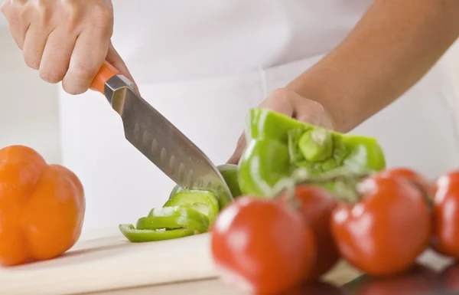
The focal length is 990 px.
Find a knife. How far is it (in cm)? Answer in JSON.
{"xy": [160, 136], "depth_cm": 85.3}
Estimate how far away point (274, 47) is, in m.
1.058
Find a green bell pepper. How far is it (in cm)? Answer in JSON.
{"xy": [299, 152], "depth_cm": 74.9}
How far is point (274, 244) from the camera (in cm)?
52.5
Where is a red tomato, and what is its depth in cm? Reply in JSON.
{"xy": [383, 227], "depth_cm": 53.5}
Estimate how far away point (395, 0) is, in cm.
101.1
